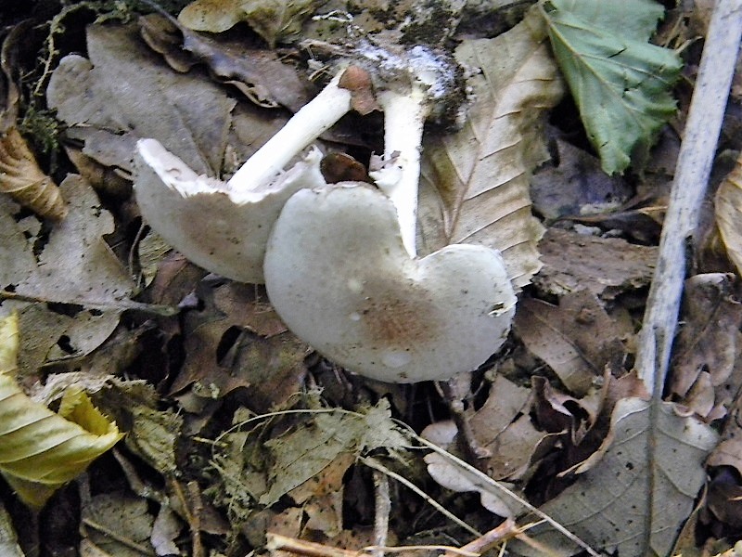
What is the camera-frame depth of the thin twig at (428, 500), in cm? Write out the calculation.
Edge pixels: (362, 457), (481, 534)
Physical size across the view ≈ 3.5 cm
Size in the image = √((481 − 362)² + (534 − 457)²) = 142 px
Focal length ≈ 1780 px
Distance = focal length × physical size ÷ size in the image = 1780 × 3.5 ÷ 142 = 43.9 cm
